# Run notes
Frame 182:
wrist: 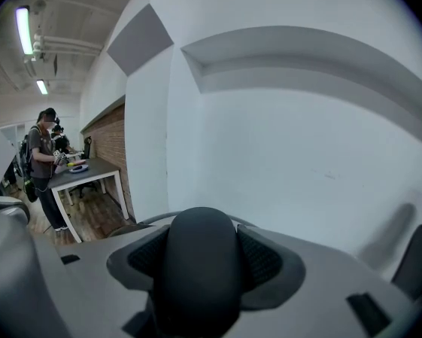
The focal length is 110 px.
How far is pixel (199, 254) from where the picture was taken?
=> 7.8 centimeters.
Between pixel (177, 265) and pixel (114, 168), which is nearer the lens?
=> Pixel (177, 265).
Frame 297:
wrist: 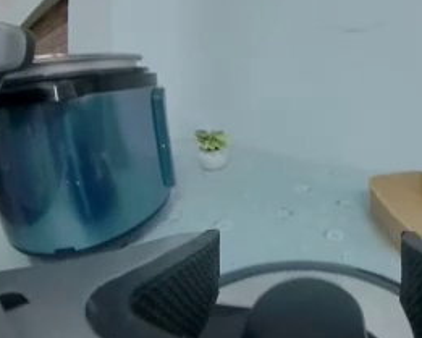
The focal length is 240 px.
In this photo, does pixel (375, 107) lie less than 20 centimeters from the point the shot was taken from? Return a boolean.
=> False
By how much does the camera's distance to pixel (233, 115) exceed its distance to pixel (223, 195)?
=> 26.2 centimeters.
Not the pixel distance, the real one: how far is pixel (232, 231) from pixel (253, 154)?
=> 29.6 centimeters.
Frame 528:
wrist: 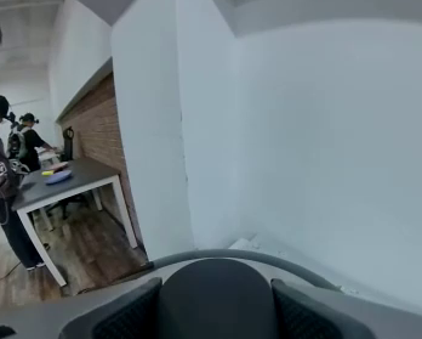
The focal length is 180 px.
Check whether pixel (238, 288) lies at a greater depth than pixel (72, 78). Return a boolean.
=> False
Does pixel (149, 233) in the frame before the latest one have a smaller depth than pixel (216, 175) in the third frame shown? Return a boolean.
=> True
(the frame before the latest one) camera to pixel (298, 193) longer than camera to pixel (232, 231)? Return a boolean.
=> True
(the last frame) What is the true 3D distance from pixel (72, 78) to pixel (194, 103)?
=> 165.2 centimeters.
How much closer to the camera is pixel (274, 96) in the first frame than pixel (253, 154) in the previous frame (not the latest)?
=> 23.5 centimeters.
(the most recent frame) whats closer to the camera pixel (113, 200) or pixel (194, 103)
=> Pixel (194, 103).
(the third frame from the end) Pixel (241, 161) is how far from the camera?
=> 47.0 centimeters.
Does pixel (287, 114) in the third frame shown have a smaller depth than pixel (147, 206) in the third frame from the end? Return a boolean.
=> True
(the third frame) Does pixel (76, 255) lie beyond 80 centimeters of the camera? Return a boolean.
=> True
